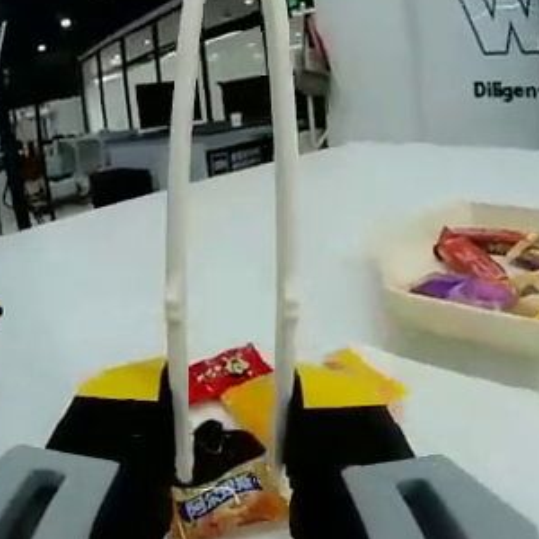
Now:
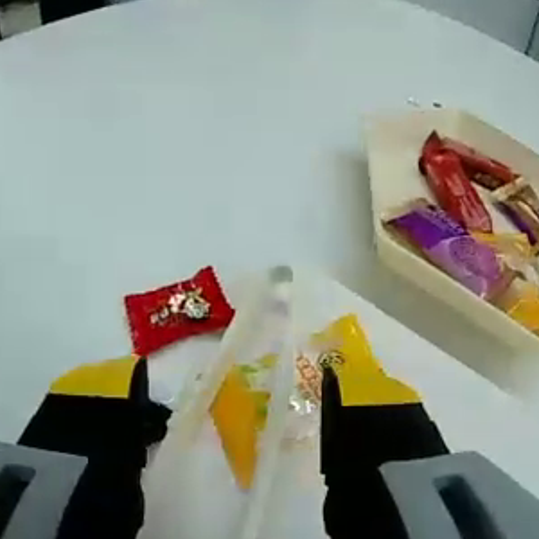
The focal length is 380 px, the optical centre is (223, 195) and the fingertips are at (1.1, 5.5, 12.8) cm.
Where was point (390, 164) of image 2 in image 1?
[406, 254]
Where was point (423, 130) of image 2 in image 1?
[436, 227]
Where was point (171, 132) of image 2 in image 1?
[216, 265]
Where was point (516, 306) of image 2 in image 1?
[534, 311]
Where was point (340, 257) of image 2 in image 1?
[366, 327]
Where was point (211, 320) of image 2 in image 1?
[250, 374]
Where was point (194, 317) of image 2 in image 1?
[236, 372]
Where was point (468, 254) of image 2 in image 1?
[477, 288]
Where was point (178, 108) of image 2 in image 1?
[222, 250]
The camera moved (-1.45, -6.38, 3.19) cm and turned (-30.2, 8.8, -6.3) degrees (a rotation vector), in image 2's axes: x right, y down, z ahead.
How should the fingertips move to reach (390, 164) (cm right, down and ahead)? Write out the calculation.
In image 1: (406, 254)
Lens distortion: too large to triangulate
Depth ≈ 24.6 cm
Right of the camera ≈ 11.6 cm
Down from the camera ≈ -2.2 cm
Offset = (right, down, depth) - fingertips = (11.6, -2.2, 24.6) - (1.1, 5.5, 12.8) = (10.5, -7.7, 11.8) cm
Is that point where the fingertips would close? no
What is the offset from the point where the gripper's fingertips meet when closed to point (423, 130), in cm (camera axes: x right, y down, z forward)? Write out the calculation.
In image 1: (436, 227)
Lens distortion: too large to triangulate
Depth ≈ 26.7 cm
Right of the camera ≈ 15.7 cm
Down from the camera ≈ -5.2 cm
Offset = (right, down, depth) - fingertips = (15.7, -5.2, 26.7) - (1.1, 5.5, 12.8) = (14.6, -10.7, 13.9) cm
Is that point where the fingertips would close? no
